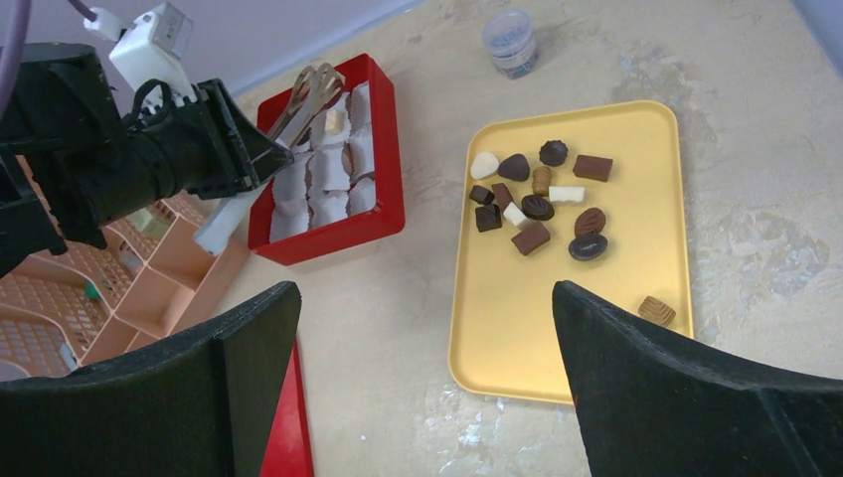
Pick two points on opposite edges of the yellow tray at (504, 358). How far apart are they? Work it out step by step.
Physical span ≈ 22.4 cm
Opposite edges: (457, 262), (686, 246)
Span in pixels = √((686 − 457)² + (262 − 246)²) = 230 px
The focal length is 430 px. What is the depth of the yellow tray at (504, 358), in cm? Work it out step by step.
Distance = focal length × physical span ÷ span in pixels = 430 × 22.4 ÷ 230 = 41.9 cm
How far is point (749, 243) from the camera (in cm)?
37.4
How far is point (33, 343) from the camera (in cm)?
67.5
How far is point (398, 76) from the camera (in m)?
0.628
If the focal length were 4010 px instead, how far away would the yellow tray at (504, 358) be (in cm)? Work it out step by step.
Distance = focal length × physical span ÷ span in pixels = 4010 × 22.4 ÷ 230 = 390.5 cm
